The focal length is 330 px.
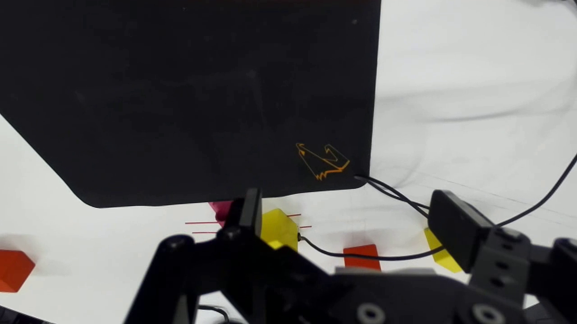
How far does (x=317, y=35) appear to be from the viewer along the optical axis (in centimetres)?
26.8

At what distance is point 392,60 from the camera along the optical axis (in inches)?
11.19

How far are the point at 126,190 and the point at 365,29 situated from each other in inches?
13.08

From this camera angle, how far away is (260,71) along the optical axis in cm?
29.1

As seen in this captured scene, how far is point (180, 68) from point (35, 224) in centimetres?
37.9

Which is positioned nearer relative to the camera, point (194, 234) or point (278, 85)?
point (278, 85)

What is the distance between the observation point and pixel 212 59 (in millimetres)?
282

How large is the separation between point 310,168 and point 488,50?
0.202m

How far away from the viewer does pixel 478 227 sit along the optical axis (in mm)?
124

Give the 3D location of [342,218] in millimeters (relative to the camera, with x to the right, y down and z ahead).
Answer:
(73, 76, 450)

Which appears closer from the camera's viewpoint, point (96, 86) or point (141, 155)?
point (96, 86)

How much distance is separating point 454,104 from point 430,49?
6.7cm

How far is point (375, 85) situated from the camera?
0.989 ft

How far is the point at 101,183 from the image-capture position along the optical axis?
0.402 m

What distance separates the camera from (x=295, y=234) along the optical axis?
0.446 meters

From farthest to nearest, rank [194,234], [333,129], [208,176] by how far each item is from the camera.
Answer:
[194,234], [208,176], [333,129]

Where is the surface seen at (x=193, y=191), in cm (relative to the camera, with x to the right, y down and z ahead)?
(-11.9, 3.5, 40.7)

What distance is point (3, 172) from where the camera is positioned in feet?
1.314

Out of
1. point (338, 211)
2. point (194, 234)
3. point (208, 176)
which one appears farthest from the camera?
point (194, 234)

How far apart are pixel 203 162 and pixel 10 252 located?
0.428m

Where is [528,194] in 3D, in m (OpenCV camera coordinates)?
(0.295, 0.038, 0.405)

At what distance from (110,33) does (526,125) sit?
1.301 ft

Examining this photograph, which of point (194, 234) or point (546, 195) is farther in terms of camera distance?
point (194, 234)
